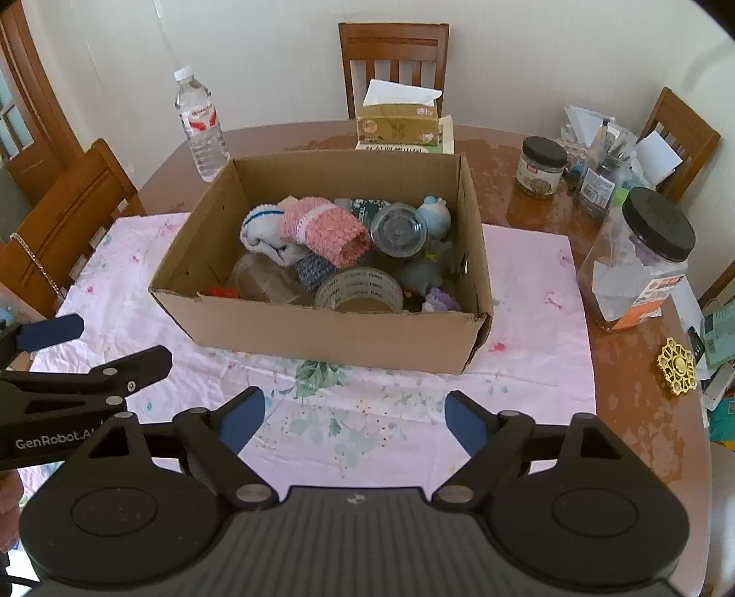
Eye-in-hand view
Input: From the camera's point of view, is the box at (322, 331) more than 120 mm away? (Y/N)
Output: Y
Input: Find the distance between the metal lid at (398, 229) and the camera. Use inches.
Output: 12.0 in
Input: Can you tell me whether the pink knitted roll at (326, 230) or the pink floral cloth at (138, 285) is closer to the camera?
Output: the pink knitted roll
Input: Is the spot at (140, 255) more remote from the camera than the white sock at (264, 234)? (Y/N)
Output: Y
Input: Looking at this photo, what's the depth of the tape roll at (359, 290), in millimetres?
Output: 364 mm
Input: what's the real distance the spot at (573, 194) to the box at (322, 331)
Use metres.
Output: 0.483 m
